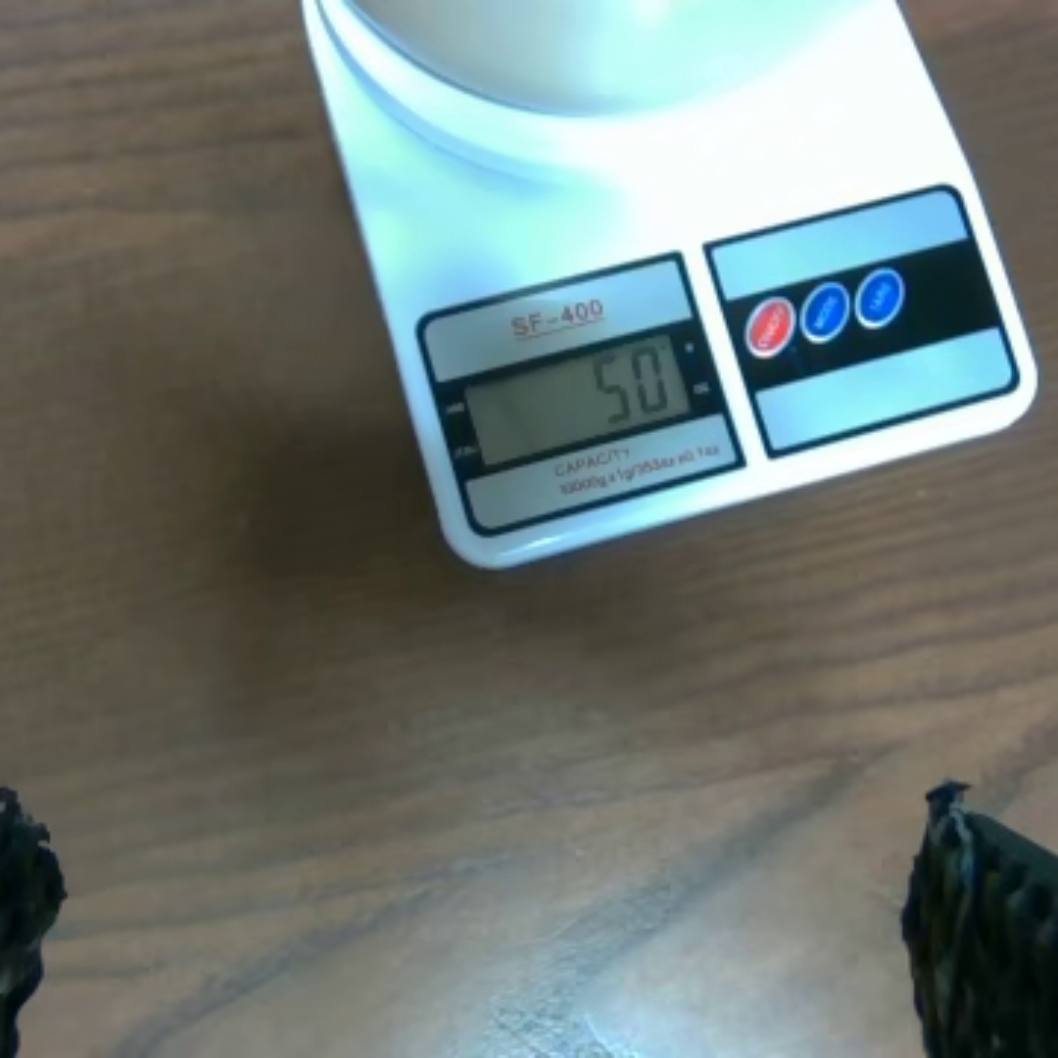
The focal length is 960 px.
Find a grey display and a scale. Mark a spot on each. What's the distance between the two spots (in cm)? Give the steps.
Grey display: pixel (609, 392), depth ≈ 22.7 cm
Scale: pixel (700, 307), depth ≈ 23.0 cm
Difference across the image ≈ 3.1 cm
Depth difference = 23.0 − 22.7 = 0.3 cm
Total distance = √(difference across the image² + depth difference²) = √(3.1² + 0.3²) = 3.1 cm
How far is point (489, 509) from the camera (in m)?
0.22
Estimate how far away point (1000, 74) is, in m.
0.27
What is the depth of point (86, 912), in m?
0.22
